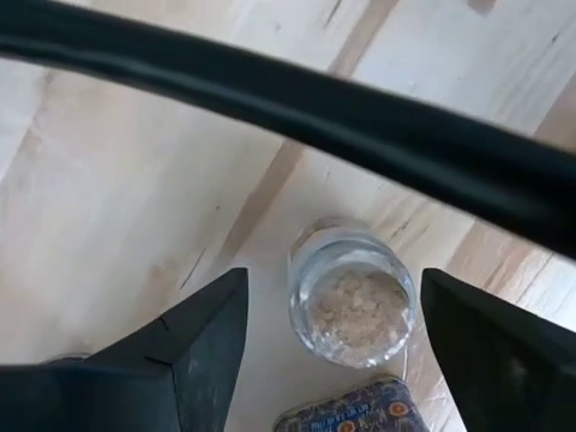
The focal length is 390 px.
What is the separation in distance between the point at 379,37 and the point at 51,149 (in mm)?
140

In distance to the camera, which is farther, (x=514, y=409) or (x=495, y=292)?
(x=495, y=292)

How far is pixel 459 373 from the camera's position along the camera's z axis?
0.083 metres

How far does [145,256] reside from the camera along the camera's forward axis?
16.6 cm

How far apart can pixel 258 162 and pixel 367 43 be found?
0.064 m

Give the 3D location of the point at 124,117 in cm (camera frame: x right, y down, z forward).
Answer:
(-6.6, -4.0, 15.7)

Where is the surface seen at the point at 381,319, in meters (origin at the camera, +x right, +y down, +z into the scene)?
(0.026, 0.029, 0.108)

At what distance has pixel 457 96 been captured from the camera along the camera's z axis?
15.6 cm

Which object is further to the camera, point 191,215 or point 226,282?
point 191,215

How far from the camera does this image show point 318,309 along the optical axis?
0.109 meters

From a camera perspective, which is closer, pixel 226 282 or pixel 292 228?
pixel 226 282

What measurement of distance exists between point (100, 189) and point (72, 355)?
3.00 inches

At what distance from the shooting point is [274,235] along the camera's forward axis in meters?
0.165

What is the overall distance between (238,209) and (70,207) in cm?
7.0

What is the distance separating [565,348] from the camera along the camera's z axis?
2.38 inches

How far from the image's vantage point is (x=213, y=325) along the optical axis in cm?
7.5

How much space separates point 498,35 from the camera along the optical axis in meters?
0.152

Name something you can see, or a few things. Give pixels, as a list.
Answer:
- small clear glass jar (352, 301)
